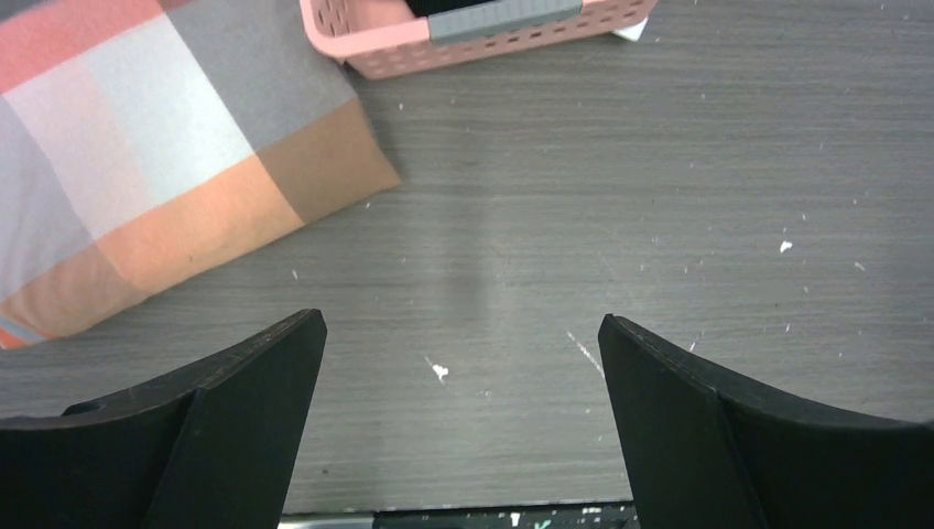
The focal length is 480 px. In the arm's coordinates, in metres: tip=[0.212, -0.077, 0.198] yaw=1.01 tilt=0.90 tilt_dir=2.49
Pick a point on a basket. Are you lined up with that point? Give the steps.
Basket: at (383, 33)
Spot straight below the gripper: (432, 297)
Gap right in the picture ≈ -0.031 m
Gap up in the picture ≈ 0.141 m
Picture right, in the arm's axes = (cos(yaw), sin(yaw)) = (cos(1.01), sin(1.01)) = (0.532, 0.847)
Picture up, in the arm's axes = (-sin(yaw), cos(yaw)) = (-0.847, 0.532)
Move = gap right * picture right + gap up * picture up = -0.031 * (0.532, 0.847) + 0.141 * (-0.847, 0.532) = (-0.136, 0.049) m
Goal = tip + move = (0.212, -0.077) + (-0.136, 0.049) = (0.076, -0.028) m
Length of the move = sqrt((-0.136)^2 + 0.049^2) = 0.145 m
Lined up (within 0.02 m)? 0.145 >= 0.02, so no
